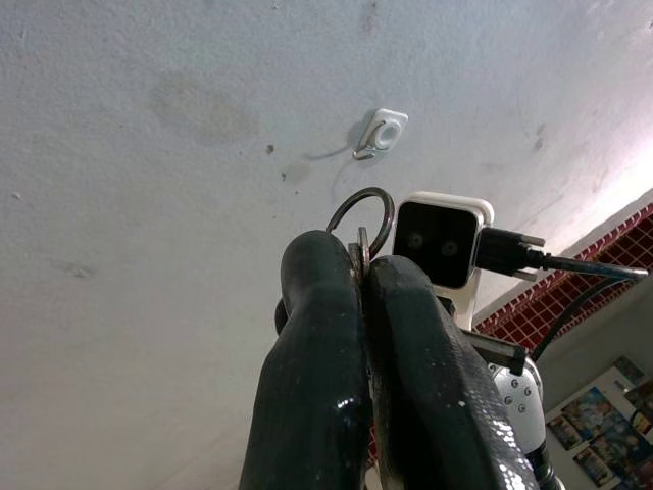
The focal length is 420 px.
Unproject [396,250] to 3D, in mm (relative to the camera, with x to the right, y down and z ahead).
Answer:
(36, 4, 230)

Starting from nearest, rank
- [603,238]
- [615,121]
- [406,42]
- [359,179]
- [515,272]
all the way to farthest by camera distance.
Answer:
[515,272] → [406,42] → [359,179] → [615,121] → [603,238]

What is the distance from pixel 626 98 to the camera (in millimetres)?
697

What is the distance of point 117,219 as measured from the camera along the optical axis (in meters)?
0.331

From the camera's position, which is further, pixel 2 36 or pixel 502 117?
pixel 502 117

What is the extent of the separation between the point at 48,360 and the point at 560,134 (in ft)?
2.434

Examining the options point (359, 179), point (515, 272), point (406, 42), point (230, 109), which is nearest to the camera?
point (515, 272)

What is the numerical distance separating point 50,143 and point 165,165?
0.077 metres

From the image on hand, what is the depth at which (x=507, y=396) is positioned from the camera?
0.912ft

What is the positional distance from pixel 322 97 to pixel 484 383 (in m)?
0.328

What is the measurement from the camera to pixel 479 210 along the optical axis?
0.208 meters

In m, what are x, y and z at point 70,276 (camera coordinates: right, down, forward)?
(-0.219, 0.027, 0.346)

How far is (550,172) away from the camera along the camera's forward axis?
72.7cm

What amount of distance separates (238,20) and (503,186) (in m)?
0.547

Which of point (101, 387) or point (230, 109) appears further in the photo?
point (101, 387)

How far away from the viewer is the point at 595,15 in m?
0.480

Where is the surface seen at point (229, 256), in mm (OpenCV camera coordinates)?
(-108, 14, 439)

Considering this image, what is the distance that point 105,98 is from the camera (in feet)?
0.851

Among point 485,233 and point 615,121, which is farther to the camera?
point 615,121

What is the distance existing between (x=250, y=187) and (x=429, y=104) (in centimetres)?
21.2

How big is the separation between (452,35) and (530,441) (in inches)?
13.82

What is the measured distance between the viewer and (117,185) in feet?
1.014

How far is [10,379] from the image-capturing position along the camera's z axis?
0.393 m
